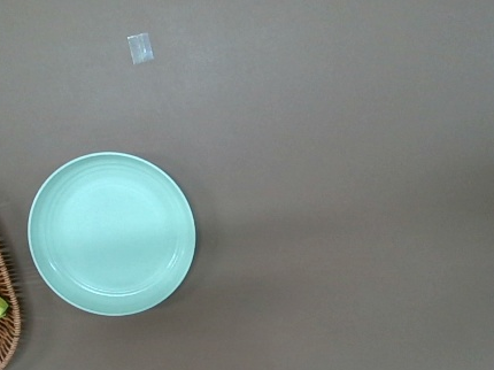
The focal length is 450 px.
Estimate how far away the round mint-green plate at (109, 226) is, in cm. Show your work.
Real size ≈ 19.9 cm
Opposite edges: (28, 233), (194, 233)
Apparent size = 194 - 28 = 166 px
Distance = focal length · real size / apparent size = 450 · 19.9 / 166 = 53.9 cm
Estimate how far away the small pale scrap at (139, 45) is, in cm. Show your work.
Real size ≈ 3.0 cm
Opposite edges: (137, 34), (143, 61)
Apparent size = √((143 - 137)² + (61 - 34)²) = 28 px
Distance = focal length · real size / apparent size = 450 · 3.0 / 28 = 48.2 cm
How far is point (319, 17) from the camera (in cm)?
49.7
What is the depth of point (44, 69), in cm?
51.0
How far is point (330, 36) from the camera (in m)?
0.50
